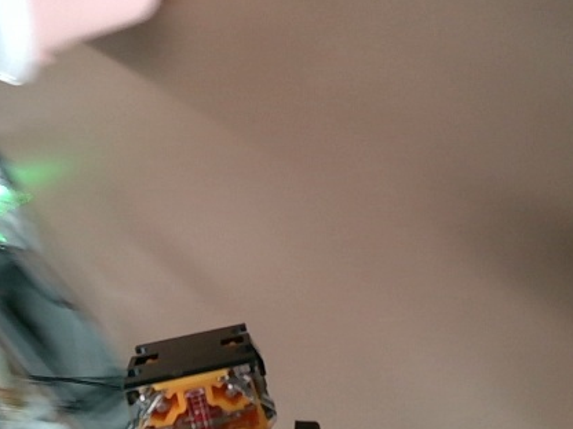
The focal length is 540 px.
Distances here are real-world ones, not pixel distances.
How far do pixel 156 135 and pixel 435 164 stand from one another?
1.021 feet

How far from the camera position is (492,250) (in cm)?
34.7

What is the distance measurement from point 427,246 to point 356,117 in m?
0.103

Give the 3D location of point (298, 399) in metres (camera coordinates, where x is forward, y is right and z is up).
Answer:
(0.574, 0.013, -0.204)

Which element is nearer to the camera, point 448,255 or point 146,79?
point 448,255

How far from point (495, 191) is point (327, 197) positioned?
13.5 cm

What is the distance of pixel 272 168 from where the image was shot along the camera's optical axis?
0.455 m

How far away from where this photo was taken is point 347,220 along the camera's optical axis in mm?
420

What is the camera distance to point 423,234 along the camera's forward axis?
0.378 m

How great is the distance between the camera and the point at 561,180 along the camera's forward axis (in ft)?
0.991

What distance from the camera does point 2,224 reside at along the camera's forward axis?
97.6 centimetres

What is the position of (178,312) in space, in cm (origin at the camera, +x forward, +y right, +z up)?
(68.6, -14.2, -12.9)

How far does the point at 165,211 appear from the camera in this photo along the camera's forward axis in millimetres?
602

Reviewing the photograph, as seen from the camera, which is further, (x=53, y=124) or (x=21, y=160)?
(x=21, y=160)

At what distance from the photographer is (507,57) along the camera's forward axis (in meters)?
0.297

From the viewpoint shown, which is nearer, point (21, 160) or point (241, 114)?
point (241, 114)

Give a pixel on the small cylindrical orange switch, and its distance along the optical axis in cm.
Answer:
(201,415), 12.4 cm

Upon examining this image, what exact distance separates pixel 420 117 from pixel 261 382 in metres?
0.253
